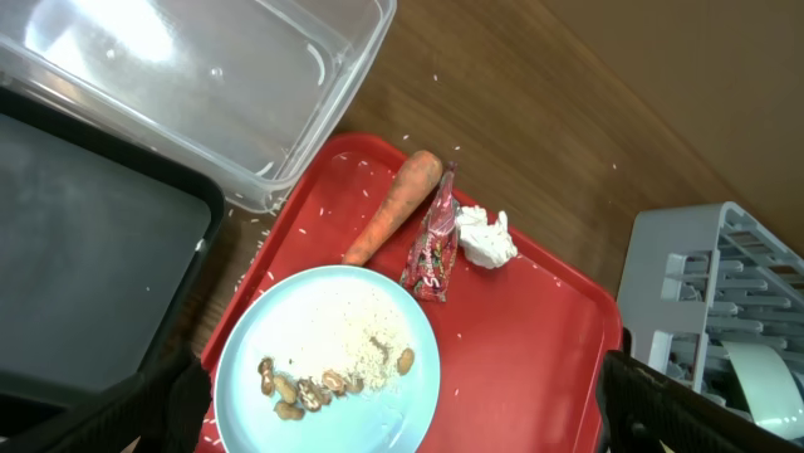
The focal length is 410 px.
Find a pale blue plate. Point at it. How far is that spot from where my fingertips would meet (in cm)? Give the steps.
Where the fingertips would meet: pixel (398, 372), depth ≈ 9.5 cm
Pale blue plate: pixel (369, 422), depth ≈ 34.8 cm
Ahead = object depth - fingertip depth = 34.8 - 9.5 = 25.3 cm
Right of the fingertips ≈ -2.7 cm
Down from the fingertips ≈ 13.3 cm
Distance = √(ahead² + right² + down²) = √(25.3² + (-2.7)² + 13.3²) = 28.7 cm
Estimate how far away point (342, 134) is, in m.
0.37
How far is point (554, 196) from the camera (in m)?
0.49
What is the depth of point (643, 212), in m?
0.54
